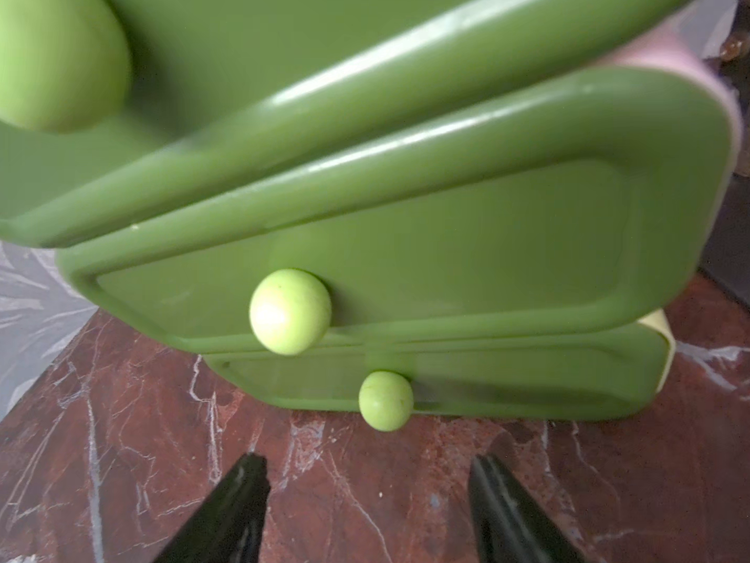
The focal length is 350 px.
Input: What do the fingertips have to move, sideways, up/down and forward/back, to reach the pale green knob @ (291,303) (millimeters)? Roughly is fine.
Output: Roughly 21 millimetres to the left, 35 millimetres up and 21 millimetres forward.
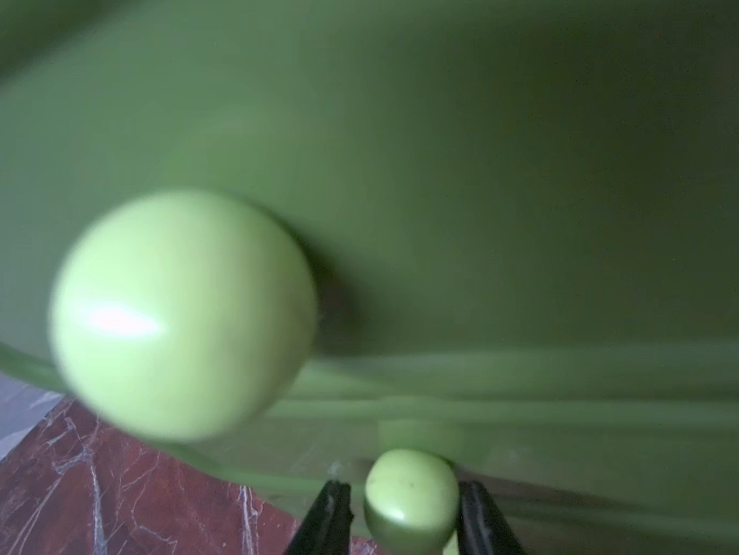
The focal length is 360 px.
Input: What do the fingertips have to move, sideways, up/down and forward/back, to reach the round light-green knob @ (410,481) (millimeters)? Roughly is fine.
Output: Roughly 2 millimetres to the right, 14 millimetres up and 7 millimetres back.
